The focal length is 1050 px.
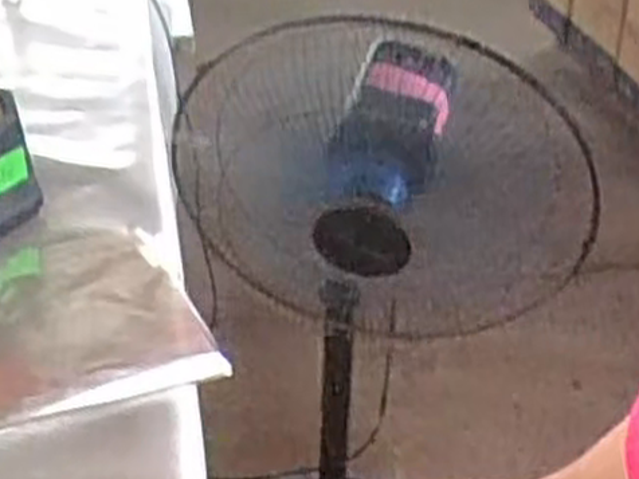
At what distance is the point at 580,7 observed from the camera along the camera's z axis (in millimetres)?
2216

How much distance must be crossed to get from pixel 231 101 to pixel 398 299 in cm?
27.5

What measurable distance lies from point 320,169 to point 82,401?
0.517m

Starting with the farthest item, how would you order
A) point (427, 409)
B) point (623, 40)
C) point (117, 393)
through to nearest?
point (623, 40), point (427, 409), point (117, 393)

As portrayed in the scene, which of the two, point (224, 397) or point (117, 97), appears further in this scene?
point (224, 397)

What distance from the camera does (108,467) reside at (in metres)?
0.470

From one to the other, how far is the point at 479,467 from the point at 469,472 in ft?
0.061

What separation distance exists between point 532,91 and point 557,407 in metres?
0.969

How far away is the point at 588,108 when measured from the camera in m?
2.350

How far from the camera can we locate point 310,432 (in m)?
1.560

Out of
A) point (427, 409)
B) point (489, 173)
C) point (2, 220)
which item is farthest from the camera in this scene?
point (427, 409)

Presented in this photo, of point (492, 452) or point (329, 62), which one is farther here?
point (492, 452)

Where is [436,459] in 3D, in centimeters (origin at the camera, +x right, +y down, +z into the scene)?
(17.7, 33.5, 164.7)

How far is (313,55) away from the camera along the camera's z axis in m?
0.927

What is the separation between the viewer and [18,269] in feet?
2.020

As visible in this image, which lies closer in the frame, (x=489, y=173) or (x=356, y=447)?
(x=489, y=173)

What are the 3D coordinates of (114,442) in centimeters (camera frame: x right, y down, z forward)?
(-9.6, 9.5, 49.0)

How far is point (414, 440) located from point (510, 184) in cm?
75.9

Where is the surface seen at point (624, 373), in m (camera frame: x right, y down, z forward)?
(0.510, 0.225, 1.846)

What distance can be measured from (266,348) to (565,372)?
0.597 meters

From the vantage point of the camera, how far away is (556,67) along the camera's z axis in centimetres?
225.7

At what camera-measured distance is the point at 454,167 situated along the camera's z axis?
954 mm

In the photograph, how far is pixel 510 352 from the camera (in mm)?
1749
